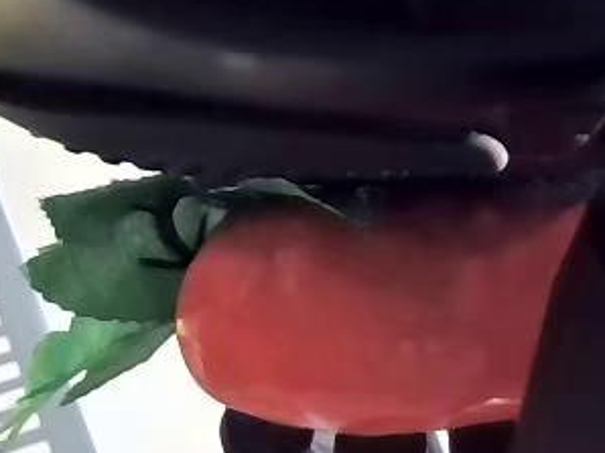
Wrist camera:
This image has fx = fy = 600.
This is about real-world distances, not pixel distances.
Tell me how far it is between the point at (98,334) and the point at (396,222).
6.6 centimeters
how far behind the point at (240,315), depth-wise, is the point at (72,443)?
22.3 centimeters
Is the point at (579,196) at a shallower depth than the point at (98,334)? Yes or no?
Yes
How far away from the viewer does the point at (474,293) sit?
8.7 centimeters
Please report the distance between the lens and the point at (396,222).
9.1 centimeters
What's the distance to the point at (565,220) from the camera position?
8.5 centimeters
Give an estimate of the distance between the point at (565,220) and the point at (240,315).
5.2 centimeters
